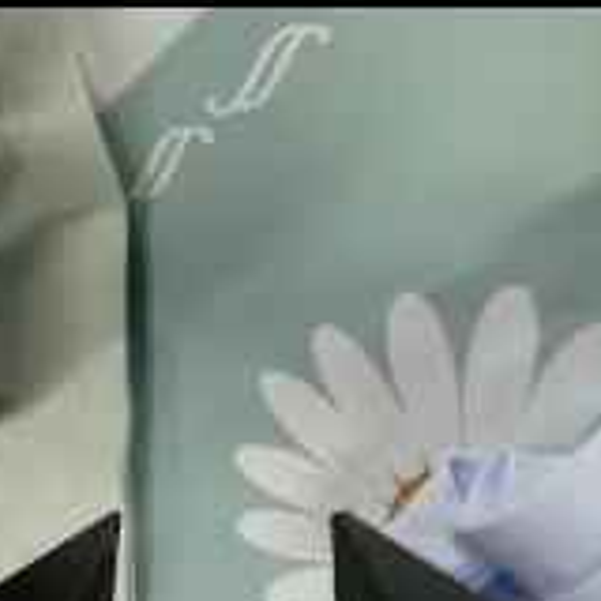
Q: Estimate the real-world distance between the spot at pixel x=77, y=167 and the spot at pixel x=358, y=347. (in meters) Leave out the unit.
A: 0.087
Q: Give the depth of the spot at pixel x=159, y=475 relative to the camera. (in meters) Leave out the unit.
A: 0.228
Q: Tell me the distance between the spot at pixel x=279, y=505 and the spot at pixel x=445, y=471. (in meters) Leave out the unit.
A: 0.045
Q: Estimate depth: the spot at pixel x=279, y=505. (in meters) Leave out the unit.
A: 0.212
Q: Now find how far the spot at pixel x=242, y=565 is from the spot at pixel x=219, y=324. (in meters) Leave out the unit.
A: 0.064
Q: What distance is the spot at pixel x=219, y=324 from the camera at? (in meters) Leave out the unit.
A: 0.212
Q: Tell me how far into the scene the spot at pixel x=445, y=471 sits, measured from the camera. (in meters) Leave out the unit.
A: 0.190
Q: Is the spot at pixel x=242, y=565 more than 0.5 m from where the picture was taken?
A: nope
